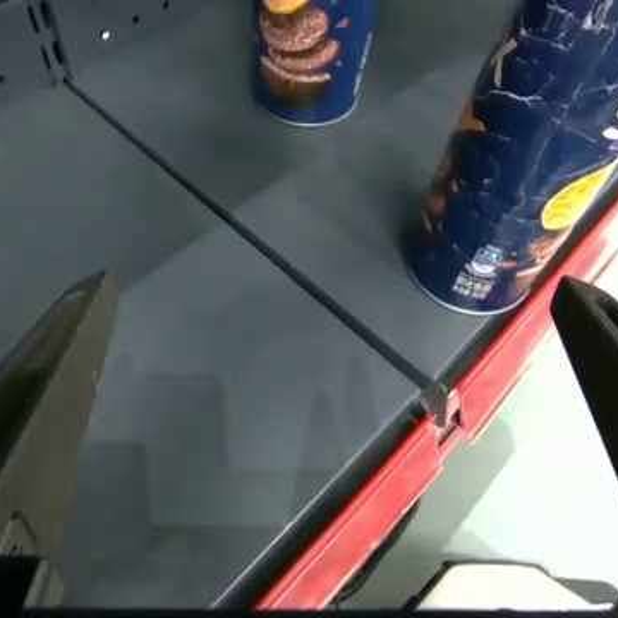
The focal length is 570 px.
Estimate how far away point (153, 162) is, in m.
0.323
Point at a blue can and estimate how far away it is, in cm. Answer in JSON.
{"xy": [589, 54], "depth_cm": 17.7}
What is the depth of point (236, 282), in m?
0.285
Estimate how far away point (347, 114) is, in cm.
35.8
